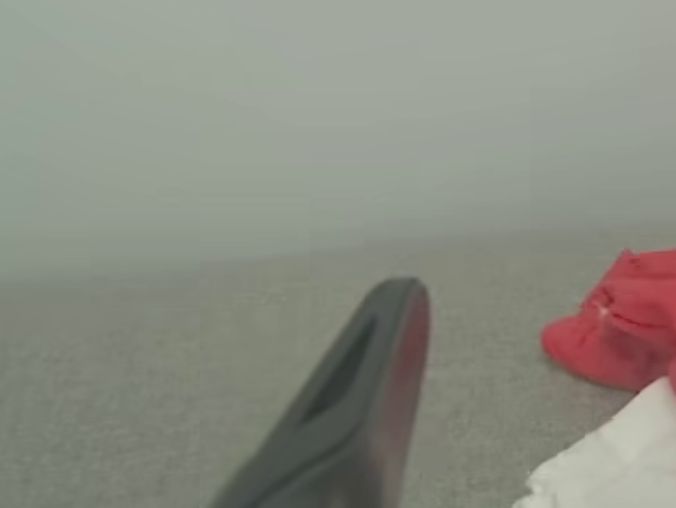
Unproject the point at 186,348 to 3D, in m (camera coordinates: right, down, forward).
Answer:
(-0.057, 0.038, 0.374)

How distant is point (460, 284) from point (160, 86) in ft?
0.870

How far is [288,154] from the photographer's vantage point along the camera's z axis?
0.593m

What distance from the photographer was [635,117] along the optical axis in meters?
0.572

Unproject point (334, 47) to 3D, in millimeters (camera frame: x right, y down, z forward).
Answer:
(-1, -129, 557)

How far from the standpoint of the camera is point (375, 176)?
23.59 inches

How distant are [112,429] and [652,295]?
193 millimetres

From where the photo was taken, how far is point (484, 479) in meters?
0.275

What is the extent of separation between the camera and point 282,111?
579 millimetres

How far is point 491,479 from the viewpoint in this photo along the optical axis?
275 mm

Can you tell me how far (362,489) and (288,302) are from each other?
0.316 m

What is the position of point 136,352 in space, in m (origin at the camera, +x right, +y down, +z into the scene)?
(-0.075, 0.039, 0.378)

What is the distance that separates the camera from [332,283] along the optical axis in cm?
41.0

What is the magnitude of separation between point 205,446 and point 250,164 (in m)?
0.309

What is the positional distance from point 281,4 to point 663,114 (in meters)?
0.263

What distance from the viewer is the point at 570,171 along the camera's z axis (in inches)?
23.37

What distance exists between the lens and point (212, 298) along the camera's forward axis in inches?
16.27

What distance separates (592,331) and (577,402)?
0.027 metres
